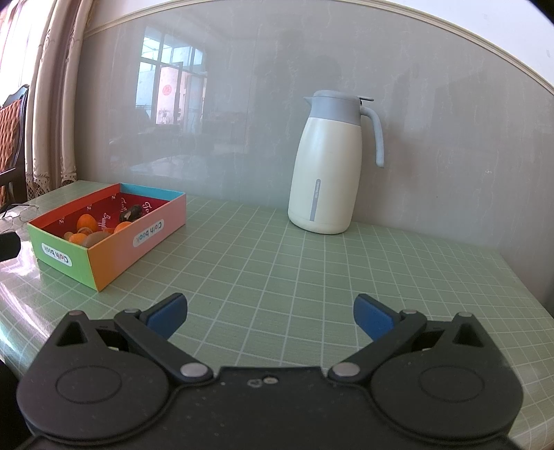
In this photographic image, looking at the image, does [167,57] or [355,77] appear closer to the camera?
[355,77]

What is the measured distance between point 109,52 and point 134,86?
19.9cm

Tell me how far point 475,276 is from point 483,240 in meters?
0.23

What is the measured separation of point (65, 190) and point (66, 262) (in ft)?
1.55

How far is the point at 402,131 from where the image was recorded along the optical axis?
482mm

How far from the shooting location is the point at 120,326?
7.1 centimetres

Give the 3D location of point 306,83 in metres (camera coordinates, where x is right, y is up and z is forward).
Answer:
(0.081, 0.333, 0.492)

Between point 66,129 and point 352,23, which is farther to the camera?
point 66,129

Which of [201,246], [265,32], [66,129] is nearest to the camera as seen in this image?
[201,246]

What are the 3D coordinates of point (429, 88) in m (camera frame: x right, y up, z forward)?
(0.358, 0.329, 0.426)

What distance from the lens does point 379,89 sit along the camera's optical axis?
1.509ft

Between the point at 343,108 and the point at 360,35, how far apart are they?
0.24m

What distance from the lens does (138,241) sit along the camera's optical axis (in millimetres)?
312

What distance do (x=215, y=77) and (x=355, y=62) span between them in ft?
1.07

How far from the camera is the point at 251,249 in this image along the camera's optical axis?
0.40 metres

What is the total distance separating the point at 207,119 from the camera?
56.7 cm

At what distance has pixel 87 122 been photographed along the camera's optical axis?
24.97 inches

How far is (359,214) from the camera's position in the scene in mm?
573

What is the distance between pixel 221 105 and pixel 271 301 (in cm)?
47.7

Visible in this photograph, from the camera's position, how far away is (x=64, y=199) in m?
0.49

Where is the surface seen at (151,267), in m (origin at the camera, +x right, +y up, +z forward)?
(-0.158, -0.043, 0.317)

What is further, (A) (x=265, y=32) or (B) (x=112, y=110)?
(B) (x=112, y=110)

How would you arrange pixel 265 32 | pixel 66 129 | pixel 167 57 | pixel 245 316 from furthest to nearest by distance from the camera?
pixel 66 129, pixel 167 57, pixel 265 32, pixel 245 316
